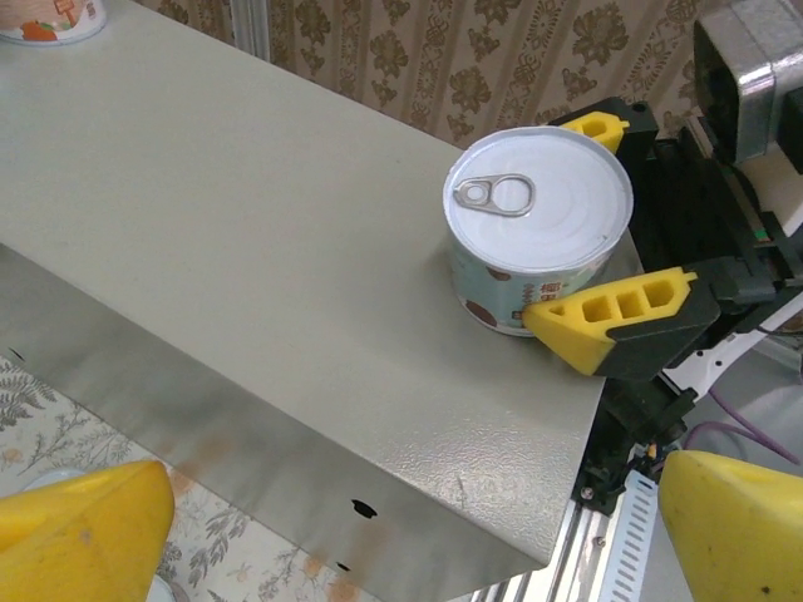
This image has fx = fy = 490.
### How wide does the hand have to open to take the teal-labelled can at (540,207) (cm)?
roughly 8.6 cm

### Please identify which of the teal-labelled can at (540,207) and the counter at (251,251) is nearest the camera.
The teal-labelled can, I think.

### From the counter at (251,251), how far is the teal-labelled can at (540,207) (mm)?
My estimate is 142 mm.

